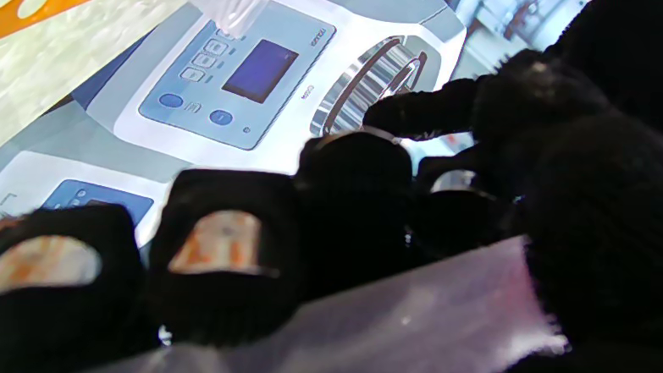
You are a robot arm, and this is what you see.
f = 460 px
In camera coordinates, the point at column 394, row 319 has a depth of 0.065 meters.
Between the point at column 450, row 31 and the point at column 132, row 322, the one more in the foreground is the point at column 132, row 322.
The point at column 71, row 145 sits 0.553 meters from the camera.
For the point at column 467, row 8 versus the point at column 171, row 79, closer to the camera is the point at column 171, row 79.
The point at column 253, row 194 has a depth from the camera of 0.072 meters.
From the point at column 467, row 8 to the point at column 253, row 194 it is 1.177 meters.
